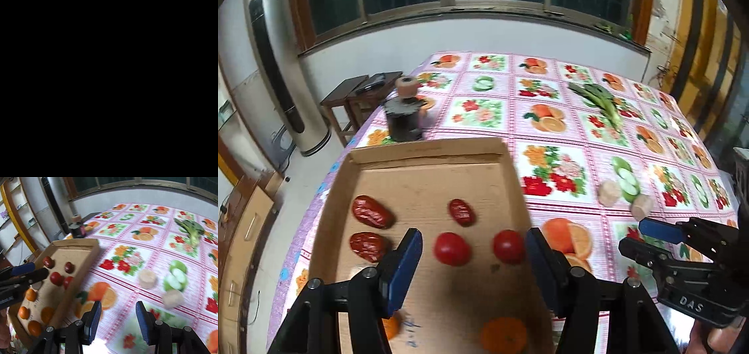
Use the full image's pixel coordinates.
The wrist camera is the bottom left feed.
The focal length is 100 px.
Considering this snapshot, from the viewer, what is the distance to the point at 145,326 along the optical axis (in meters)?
0.068

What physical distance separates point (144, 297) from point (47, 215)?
2.264 m

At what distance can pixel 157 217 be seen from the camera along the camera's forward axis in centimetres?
35.8

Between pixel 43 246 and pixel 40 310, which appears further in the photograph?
pixel 43 246

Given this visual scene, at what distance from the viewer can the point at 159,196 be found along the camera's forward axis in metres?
0.872

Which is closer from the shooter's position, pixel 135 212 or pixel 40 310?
pixel 40 310

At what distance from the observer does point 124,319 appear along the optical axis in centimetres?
14.3

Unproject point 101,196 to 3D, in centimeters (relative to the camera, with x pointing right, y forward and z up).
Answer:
(-14.2, 132.8, 108.2)

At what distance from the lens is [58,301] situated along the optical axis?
0.193 metres

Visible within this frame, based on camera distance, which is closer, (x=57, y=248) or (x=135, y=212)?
(x=57, y=248)

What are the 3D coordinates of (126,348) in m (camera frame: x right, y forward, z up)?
(0.024, 0.109, -0.120)

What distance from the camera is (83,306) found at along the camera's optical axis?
0.581 ft

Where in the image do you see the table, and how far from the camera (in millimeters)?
[165,256], 208 millimeters

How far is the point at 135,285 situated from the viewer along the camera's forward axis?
0.592 ft

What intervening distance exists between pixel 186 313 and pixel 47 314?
0.245 metres

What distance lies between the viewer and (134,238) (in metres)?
0.281

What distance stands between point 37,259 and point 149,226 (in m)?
0.397

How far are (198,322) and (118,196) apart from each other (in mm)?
1525
